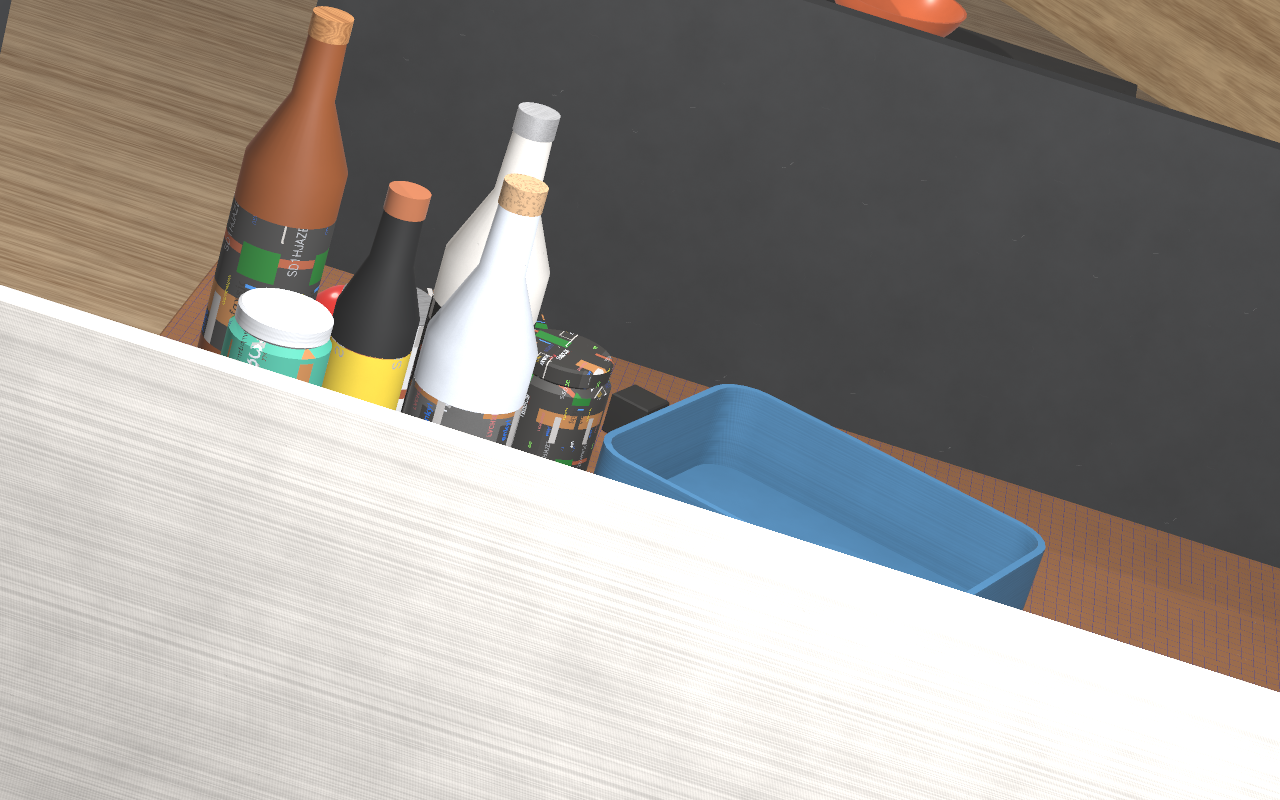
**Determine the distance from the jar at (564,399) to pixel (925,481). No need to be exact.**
The vector from the jar at (564,399) to pixel (925,481) has a length of 0.3 m.

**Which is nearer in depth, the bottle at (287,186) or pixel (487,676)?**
In the comparison between the bottle at (287,186) and pixel (487,676), the closer to the camera is pixel (487,676).

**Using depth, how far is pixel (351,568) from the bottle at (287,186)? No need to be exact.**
Between pixel (351,568) and the bottle at (287,186), the distance is 0.6 m.

